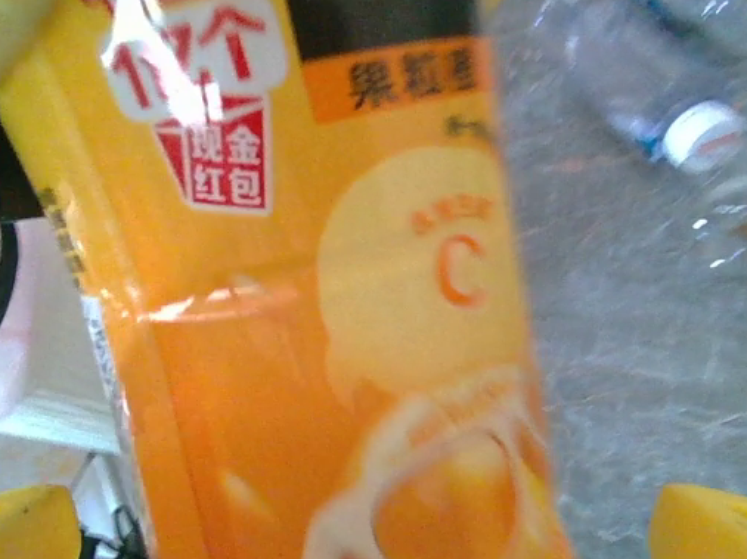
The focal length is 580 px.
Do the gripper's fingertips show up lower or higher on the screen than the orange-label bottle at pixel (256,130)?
Lower.
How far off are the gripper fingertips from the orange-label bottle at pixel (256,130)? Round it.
About 7 centimeters.
